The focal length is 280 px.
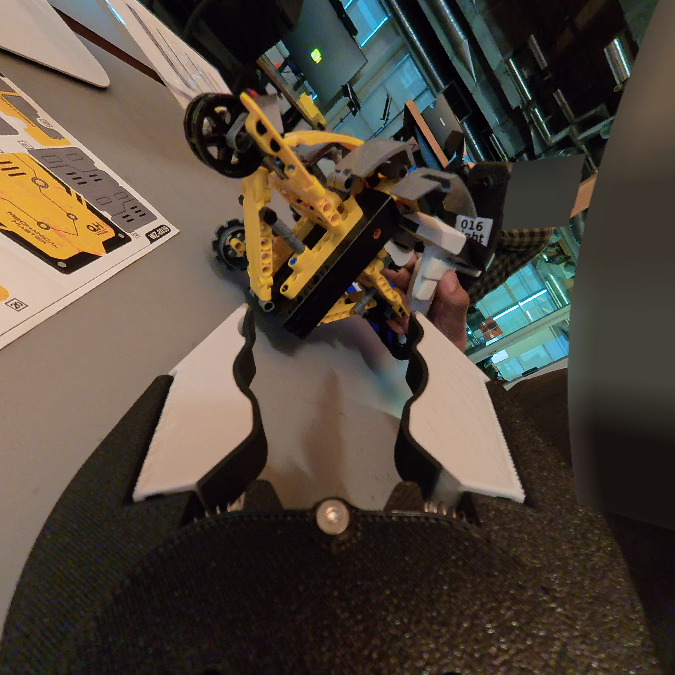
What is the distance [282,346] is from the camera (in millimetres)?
232

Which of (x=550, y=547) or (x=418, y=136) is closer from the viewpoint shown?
(x=550, y=547)

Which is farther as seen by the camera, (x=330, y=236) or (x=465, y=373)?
(x=330, y=236)

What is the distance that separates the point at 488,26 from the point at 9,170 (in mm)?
5164

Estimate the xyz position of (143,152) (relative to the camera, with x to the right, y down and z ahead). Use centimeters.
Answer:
(-15.0, -14.3, 22.0)

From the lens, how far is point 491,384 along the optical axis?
8.7cm

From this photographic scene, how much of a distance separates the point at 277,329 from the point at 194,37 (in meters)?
1.983

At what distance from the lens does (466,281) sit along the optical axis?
31.6 centimetres

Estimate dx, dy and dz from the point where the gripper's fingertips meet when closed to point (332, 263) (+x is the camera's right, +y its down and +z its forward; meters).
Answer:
(-0.003, -0.031, 0.021)

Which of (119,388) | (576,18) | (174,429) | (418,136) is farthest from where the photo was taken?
(576,18)

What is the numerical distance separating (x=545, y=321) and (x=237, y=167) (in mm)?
4687

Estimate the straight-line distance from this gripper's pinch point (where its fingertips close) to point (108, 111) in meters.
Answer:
0.237

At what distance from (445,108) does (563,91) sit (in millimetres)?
3073

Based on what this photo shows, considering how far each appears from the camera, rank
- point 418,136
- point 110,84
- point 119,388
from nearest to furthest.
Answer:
point 119,388 → point 110,84 → point 418,136

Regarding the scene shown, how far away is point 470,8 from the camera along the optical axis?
3.396 m

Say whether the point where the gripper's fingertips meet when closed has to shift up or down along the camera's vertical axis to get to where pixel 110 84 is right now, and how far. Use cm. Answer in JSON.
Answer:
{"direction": "up", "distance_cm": 19.2}

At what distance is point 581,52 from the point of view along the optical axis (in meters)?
2.741

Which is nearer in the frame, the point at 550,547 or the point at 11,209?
the point at 550,547

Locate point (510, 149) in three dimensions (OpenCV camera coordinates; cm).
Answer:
(259.4, -282.6, 425.1)

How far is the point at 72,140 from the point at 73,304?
121 mm

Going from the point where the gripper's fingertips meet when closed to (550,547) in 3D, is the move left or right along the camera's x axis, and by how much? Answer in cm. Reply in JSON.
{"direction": "right", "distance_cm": 3.9}

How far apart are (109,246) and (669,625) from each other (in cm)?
39.8

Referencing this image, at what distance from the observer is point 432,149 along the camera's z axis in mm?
1411

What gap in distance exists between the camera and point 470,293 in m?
1.603

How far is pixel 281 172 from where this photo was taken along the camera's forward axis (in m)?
0.135

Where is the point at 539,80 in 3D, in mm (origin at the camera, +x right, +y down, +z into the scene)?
(2354, -2992, 3295)

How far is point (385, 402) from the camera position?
0.351 m
